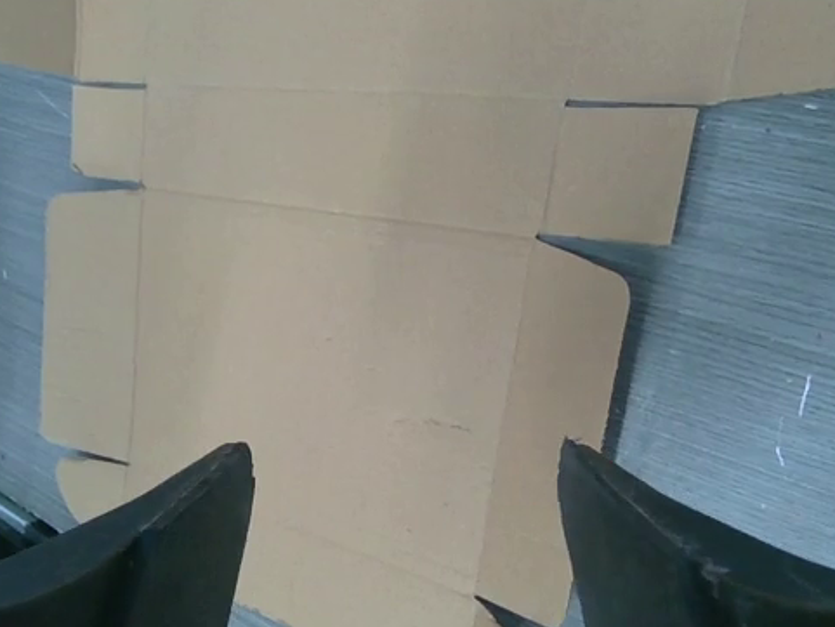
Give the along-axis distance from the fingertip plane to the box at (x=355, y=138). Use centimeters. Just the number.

23.0

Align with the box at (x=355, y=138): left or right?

left

